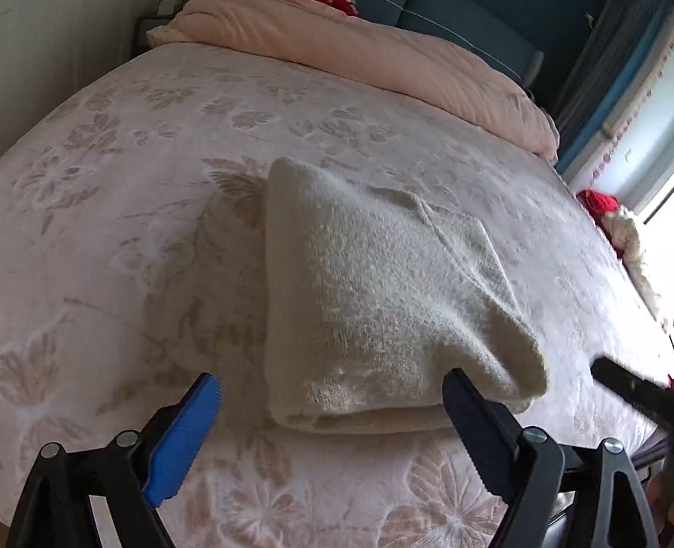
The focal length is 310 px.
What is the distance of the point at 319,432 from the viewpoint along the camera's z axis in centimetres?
18.9

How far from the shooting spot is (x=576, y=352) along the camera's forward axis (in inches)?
14.87

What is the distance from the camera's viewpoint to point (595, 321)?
0.479 m

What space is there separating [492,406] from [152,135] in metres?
0.438

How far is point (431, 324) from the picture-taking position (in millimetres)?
200

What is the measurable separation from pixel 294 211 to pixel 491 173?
660 millimetres

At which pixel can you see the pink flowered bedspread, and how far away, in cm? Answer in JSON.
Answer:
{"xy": [103, 210], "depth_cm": 23.2}

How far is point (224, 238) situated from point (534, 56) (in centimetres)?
229.9

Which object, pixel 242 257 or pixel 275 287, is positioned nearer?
pixel 275 287

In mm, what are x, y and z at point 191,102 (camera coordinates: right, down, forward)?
(-231, -278, 407)

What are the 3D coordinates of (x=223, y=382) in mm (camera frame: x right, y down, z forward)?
(-76, 72, 191)

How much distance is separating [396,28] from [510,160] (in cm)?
73.0

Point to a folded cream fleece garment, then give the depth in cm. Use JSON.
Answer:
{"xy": [381, 287], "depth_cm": 20.2}

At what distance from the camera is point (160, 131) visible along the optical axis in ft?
1.103

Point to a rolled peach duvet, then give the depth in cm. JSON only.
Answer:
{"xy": [381, 49], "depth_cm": 76.5}

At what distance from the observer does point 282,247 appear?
0.225 meters

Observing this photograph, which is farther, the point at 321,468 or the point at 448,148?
the point at 448,148

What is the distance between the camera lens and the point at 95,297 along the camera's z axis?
0.184 metres

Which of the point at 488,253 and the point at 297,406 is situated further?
the point at 488,253

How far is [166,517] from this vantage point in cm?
12.1
